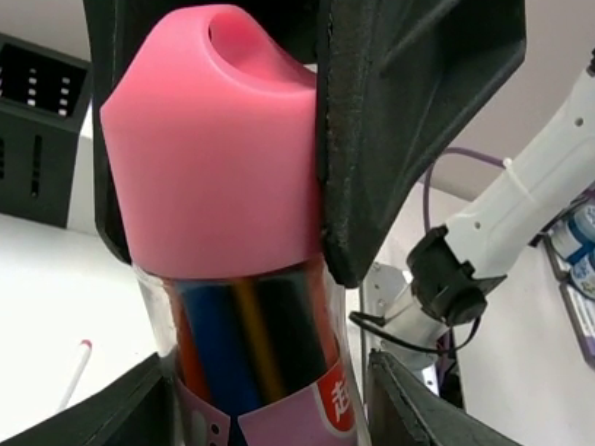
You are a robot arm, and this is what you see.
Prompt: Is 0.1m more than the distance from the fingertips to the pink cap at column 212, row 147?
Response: Yes.

